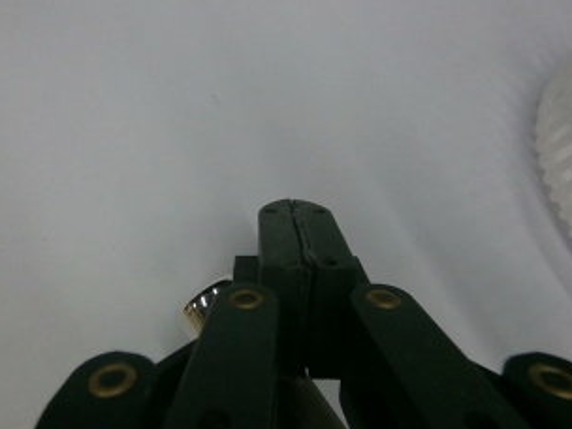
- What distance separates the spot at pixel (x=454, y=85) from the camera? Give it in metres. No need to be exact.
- 0.15 metres
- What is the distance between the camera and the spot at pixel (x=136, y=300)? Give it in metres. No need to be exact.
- 0.11 metres
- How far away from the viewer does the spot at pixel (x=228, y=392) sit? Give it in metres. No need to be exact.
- 0.05 metres
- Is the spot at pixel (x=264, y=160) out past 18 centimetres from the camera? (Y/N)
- N
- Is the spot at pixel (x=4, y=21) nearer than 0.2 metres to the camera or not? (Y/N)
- Y
